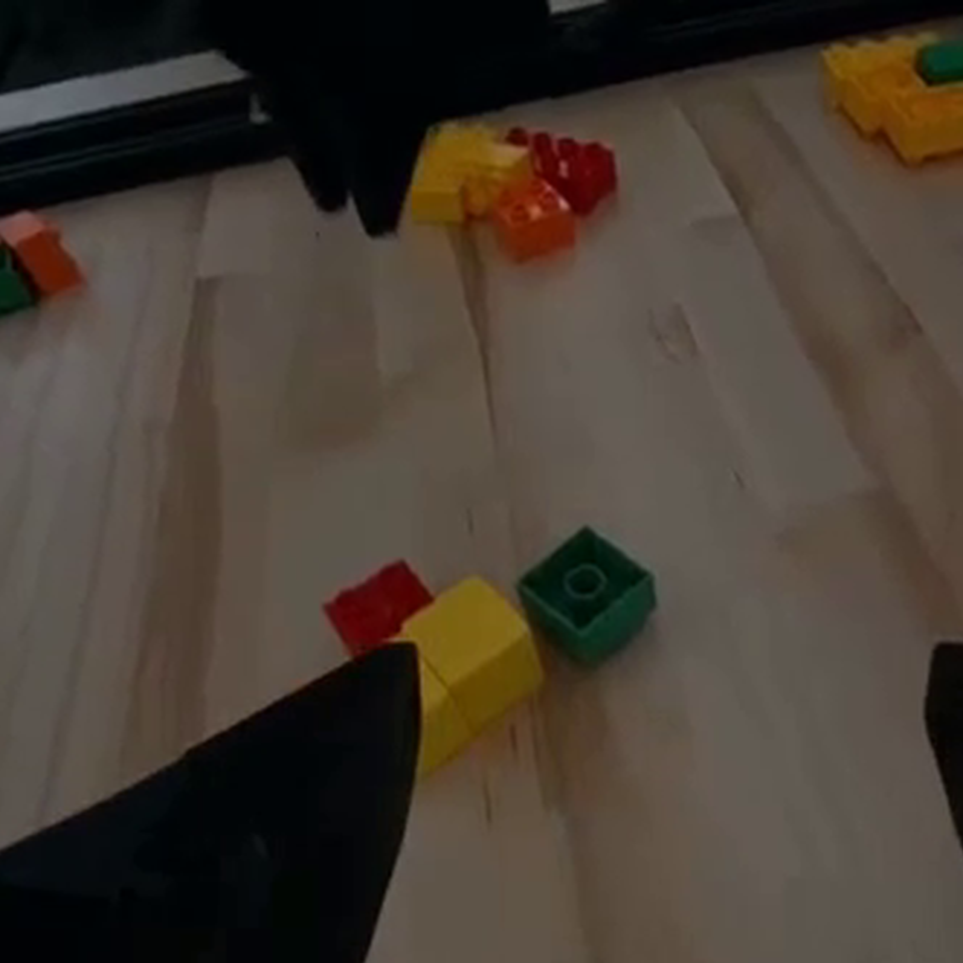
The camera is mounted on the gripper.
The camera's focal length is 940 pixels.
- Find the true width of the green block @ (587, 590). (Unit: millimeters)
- Approx. 36 millimeters.
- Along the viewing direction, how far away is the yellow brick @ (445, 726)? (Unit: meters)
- Approx. 0.282 meters.
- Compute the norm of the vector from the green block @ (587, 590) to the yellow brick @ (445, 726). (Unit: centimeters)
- Approx. 6.3 centimeters.
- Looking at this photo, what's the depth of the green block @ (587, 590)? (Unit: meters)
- Approx. 0.308 meters.
